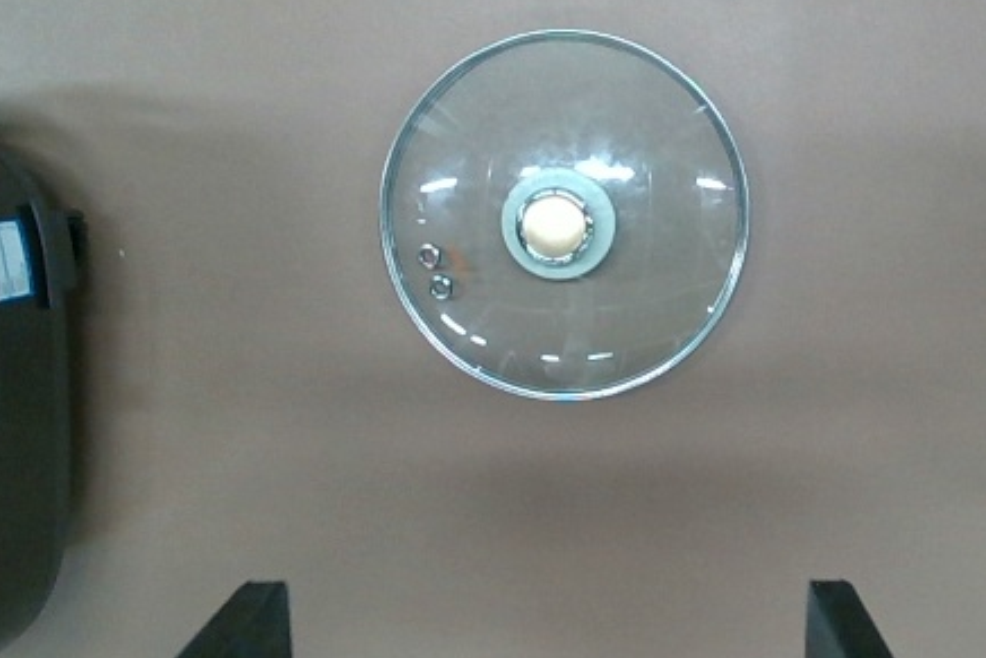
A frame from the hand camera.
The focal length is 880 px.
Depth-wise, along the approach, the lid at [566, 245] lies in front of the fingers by 35.9 centimetres.
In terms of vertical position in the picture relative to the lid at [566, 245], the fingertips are further down.
